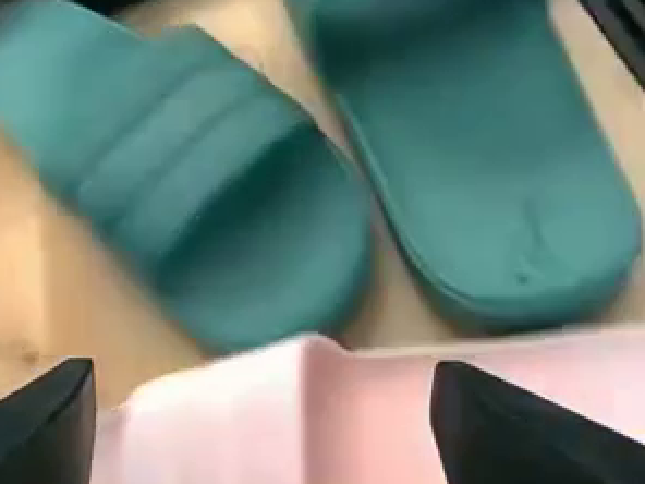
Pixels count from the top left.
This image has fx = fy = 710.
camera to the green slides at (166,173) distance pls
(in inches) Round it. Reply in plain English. Along the camera's viewing axis, the green slides at (166,173) is 11 inches out.
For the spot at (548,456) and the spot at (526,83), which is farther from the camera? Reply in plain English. Measured from the camera, the farther of the spot at (548,456) and the spot at (526,83) is the spot at (526,83).
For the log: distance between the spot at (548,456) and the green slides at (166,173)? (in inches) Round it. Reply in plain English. The spot at (548,456) and the green slides at (166,173) are 9 inches apart.
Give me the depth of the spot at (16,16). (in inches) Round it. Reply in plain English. In camera coordinates, the spot at (16,16) has a depth of 14 inches.
